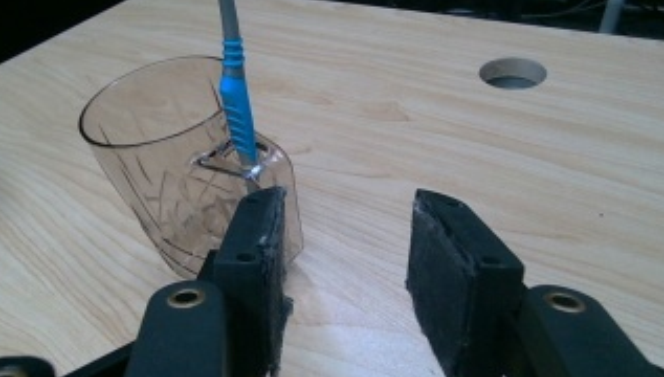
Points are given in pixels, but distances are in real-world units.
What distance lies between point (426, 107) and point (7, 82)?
18.19 inches

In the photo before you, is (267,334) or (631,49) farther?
(631,49)

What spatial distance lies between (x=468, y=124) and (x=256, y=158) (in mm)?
192

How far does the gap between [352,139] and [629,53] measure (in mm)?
232

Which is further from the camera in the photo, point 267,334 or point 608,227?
point 608,227

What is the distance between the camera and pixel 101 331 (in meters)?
0.236

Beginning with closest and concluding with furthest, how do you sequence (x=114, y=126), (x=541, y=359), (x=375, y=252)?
(x=541, y=359)
(x=114, y=126)
(x=375, y=252)

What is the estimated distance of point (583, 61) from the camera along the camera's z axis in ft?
1.219

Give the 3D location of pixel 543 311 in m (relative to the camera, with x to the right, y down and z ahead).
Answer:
(0.031, 0.018, 0.068)

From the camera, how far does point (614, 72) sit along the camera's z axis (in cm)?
35.4

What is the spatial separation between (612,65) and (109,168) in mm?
363

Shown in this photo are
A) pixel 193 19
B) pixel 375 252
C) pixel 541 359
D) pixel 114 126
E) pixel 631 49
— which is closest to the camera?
pixel 541 359

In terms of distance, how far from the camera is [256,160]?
0.620 ft

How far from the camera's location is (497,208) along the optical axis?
266 millimetres

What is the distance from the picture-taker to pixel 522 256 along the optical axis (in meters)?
0.240

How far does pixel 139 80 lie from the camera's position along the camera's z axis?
23.3cm

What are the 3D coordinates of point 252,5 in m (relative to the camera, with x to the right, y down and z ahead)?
(-0.097, -0.222, 0.559)

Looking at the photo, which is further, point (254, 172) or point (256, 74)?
point (256, 74)

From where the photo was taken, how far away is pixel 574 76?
358mm

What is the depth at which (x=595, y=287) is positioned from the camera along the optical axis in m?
0.221

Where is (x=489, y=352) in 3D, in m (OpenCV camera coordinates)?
(0.027, 0.028, 0.078)

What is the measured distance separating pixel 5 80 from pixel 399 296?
51.6cm

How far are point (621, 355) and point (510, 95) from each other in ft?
1.043
